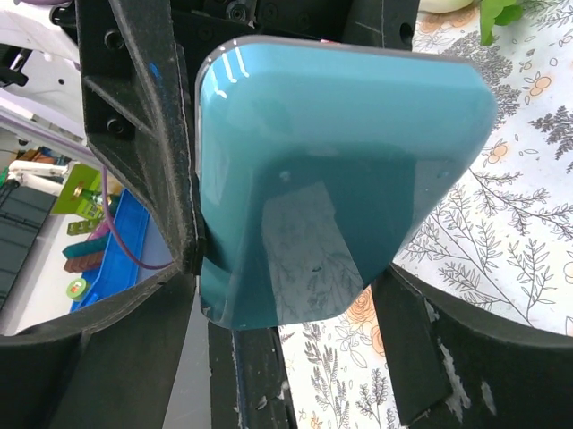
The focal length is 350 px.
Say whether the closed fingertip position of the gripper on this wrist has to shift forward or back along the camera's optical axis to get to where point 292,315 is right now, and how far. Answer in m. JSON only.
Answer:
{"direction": "back", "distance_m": 0.022}

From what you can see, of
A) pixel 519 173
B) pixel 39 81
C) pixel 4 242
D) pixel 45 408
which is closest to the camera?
pixel 45 408

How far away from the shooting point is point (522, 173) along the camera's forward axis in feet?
0.819

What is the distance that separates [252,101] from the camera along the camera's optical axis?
2.38 inches

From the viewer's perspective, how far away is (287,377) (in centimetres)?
34.5

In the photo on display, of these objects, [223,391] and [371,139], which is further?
[223,391]

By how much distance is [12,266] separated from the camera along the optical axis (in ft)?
6.666

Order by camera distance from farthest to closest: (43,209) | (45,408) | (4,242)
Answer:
(43,209) > (4,242) > (45,408)

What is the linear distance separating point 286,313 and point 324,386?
0.215m

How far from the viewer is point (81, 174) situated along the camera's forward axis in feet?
3.041

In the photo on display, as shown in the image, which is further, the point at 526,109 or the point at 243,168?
the point at 526,109

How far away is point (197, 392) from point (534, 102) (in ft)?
1.552

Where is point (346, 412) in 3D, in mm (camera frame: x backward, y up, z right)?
(-277, -154, 48)

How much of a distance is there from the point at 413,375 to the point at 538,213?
191 mm

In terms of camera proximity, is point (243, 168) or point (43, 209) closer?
point (243, 168)

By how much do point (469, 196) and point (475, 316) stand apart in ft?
0.717

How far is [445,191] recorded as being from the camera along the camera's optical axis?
8.3 centimetres

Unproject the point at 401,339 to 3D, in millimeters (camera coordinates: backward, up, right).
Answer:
(-109, -38, 36)

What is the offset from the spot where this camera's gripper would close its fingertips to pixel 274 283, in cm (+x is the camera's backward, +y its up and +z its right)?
(4.5, 0.0, -0.2)

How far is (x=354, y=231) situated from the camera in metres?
0.090

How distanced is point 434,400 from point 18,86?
0.485m

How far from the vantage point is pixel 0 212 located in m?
2.086

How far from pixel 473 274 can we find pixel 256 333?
0.827ft

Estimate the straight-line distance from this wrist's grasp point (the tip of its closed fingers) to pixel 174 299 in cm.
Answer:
4.9

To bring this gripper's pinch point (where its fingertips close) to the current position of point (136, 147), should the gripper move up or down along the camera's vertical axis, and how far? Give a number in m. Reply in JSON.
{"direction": "up", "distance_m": 0.045}

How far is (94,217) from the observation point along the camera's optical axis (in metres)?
0.981

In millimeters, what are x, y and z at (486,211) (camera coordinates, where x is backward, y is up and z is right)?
(-258, 5, 148)
